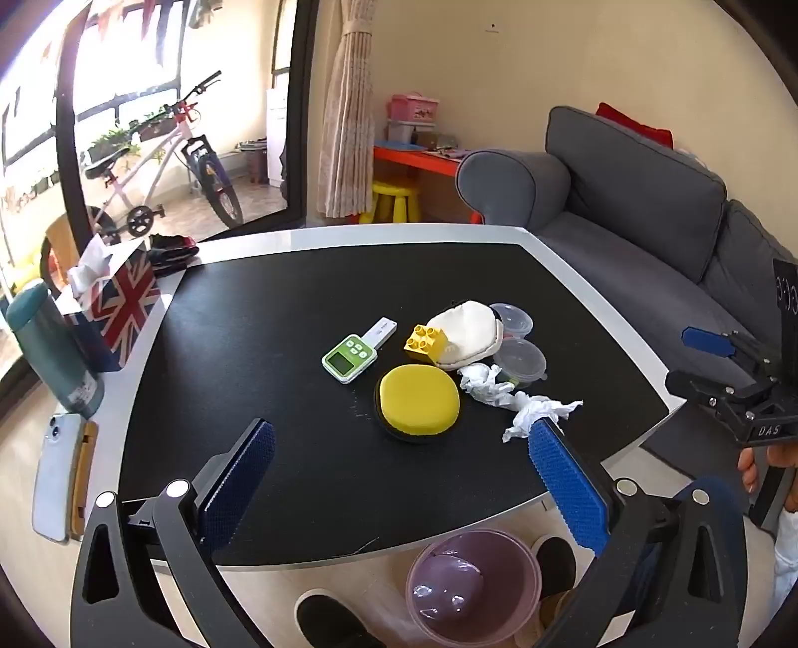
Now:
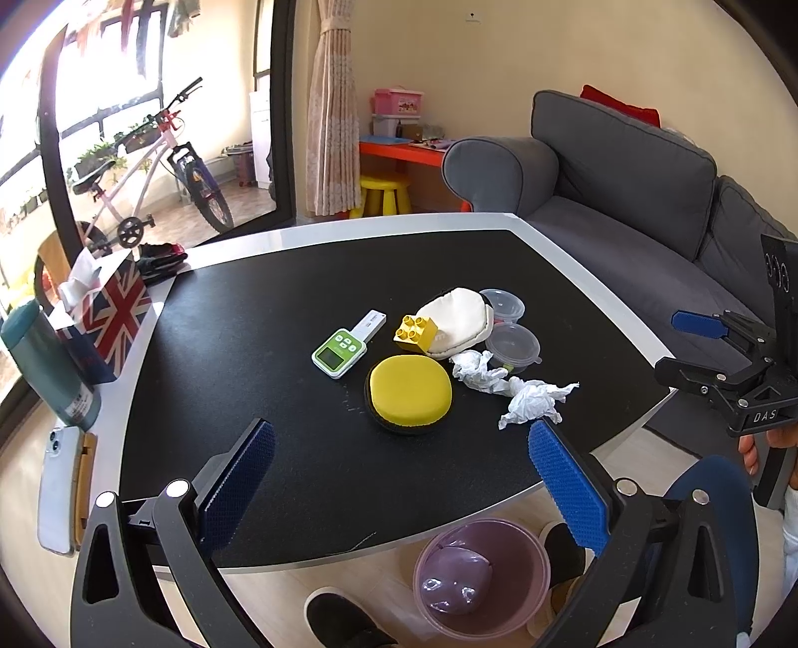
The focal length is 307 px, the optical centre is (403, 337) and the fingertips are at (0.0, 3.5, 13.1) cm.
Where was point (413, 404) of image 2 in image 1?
[421, 414]
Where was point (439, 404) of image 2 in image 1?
[447, 415]
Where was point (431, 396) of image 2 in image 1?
[439, 406]
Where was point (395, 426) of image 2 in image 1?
[402, 434]
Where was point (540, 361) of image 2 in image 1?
[545, 377]
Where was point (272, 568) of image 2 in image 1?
[269, 568]
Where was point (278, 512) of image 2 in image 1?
[282, 514]
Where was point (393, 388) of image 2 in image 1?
[401, 396]
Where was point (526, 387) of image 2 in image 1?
[532, 402]
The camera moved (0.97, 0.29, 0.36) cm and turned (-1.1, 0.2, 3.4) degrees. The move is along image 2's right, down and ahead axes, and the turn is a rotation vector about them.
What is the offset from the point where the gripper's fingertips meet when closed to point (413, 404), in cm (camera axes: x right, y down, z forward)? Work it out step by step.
Same point in image 1: (421, 414)
Lens distortion: too large to triangulate
Depth by eye ≈ 24.0 cm
Right of the camera = (x - centre x) × depth / focal length = (413 - 403) × 24.0 / 307 = 0.8 cm
Down from the camera = (y - centre y) × depth / focal length = (404 - 337) × 24.0 / 307 = 5.2 cm
From the fingertips = (right, down, depth) - fingertips = (0.8, 5.2, 24.0) - (0.0, 3.5, 13.1) = (0.8, 1.7, 10.9) cm
Is that point where the fingertips would close? no
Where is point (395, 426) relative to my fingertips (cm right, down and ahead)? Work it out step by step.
Same point in image 1: (402, 434)
Lens distortion: too large to triangulate
Depth by eye ≈ 23.4 cm
Right of the camera = (x - centre x) × depth / focal length = (395 - 403) × 23.4 / 307 = -0.6 cm
Down from the camera = (y - centre y) × depth / focal length = (426 - 337) × 23.4 / 307 = 6.8 cm
From the fingertips = (right, down, depth) - fingertips = (-0.6, 6.8, 23.4) - (0.0, 3.5, 13.1) = (-0.6, 3.3, 10.3) cm
Is that point where the fingertips would close? no
